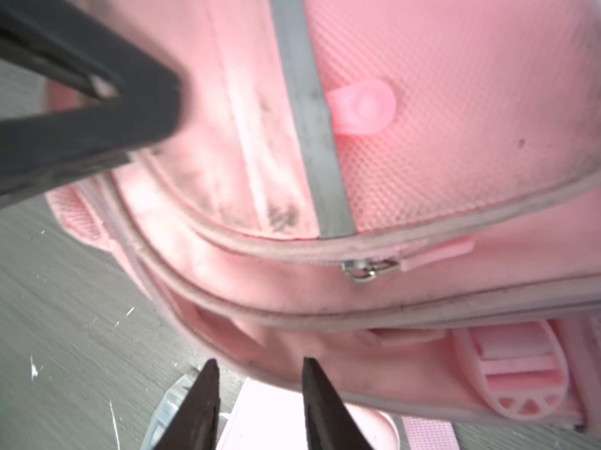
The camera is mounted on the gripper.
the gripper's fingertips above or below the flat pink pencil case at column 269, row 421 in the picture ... Above.
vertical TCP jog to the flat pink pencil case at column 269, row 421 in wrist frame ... Down 8.2 centimetres.
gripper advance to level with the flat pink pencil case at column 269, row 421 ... 2.6 centimetres.
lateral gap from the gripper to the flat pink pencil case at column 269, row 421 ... Right 0.5 centimetres.
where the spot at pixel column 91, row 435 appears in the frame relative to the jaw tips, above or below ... Below.
